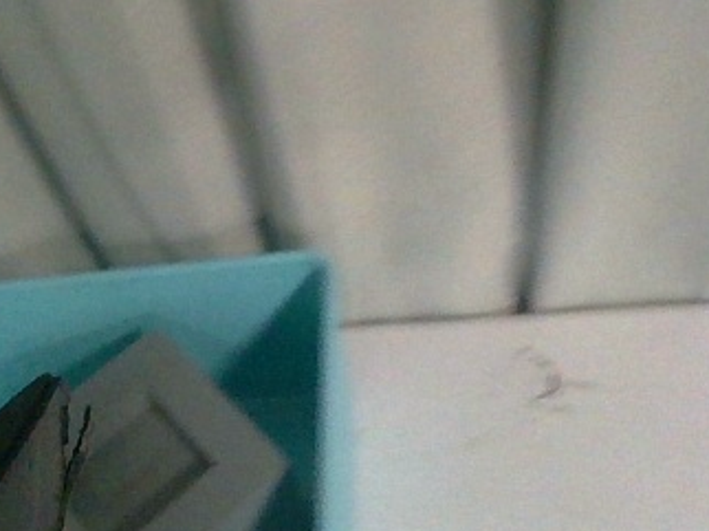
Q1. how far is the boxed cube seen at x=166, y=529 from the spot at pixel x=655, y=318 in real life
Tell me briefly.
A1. Close to 270 millimeters.

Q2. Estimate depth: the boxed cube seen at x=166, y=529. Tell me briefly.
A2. It's roughly 325 millimeters from the lens.

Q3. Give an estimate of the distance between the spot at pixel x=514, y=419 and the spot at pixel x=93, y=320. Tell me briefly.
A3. They're about 206 millimeters apart.

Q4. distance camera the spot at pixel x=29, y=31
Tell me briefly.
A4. 291 millimeters or so.

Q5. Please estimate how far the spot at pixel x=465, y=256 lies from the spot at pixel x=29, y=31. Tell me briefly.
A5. The distance is about 227 millimeters.

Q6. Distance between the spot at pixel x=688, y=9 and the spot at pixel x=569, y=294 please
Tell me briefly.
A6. Just about 201 millimeters.

